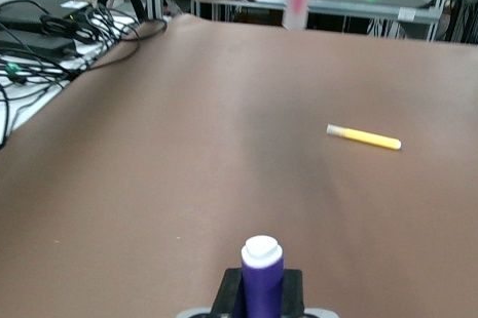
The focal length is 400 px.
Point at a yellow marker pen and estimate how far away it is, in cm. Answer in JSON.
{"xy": [363, 137], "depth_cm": 71.7}
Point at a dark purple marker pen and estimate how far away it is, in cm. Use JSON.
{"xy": [262, 304], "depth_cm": 14.5}
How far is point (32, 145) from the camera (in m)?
0.62
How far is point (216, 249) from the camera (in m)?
0.46
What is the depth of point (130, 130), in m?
0.69
